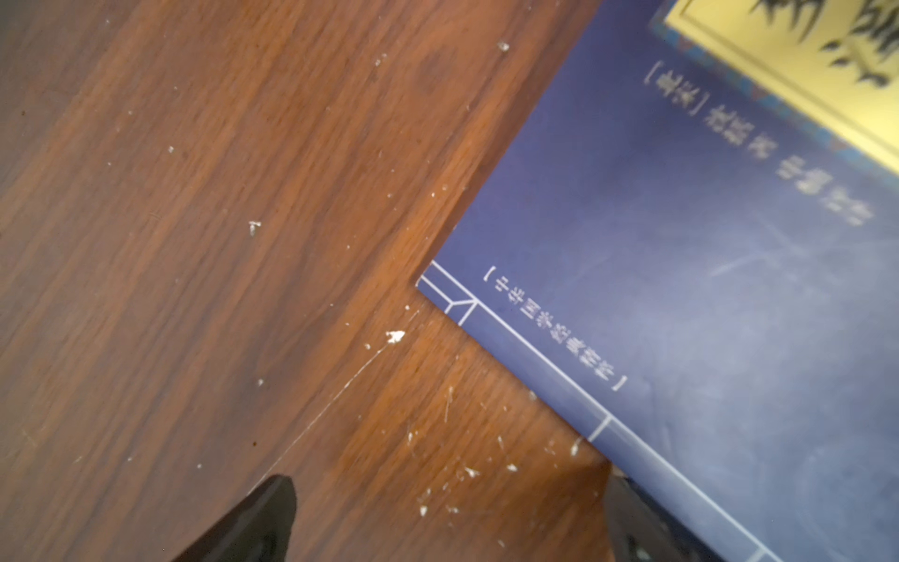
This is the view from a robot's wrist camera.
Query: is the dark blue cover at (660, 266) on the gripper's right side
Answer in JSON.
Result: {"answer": true}
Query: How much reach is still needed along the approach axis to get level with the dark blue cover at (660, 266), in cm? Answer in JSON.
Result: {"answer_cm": 2.2}
